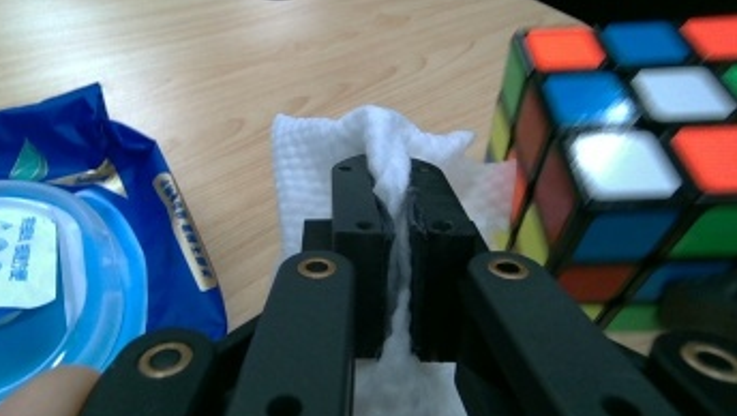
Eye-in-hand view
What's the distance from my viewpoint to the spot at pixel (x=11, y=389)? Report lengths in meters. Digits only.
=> 0.124
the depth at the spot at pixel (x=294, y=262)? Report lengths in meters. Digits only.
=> 0.072
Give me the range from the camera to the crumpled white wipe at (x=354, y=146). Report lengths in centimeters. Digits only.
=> 11.8
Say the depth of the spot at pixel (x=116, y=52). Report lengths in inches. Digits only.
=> 12.2
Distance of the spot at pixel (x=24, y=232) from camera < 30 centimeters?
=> Yes
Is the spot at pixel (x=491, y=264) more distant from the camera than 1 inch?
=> Yes
